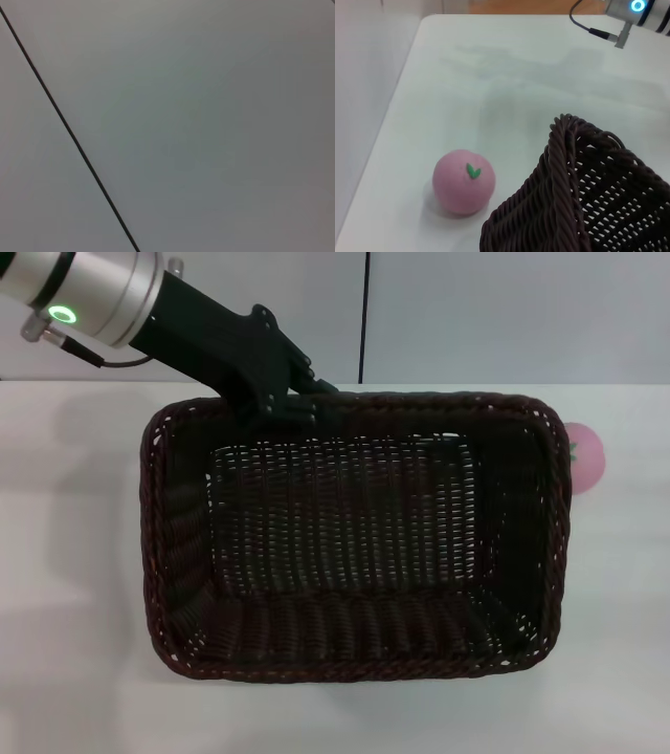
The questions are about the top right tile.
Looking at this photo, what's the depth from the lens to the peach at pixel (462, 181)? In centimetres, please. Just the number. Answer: 41.7
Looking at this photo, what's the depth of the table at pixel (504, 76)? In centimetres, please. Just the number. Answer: 62.7
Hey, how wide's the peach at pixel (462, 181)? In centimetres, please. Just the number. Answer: 6.2
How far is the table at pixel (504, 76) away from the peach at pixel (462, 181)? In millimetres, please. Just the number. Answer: 254
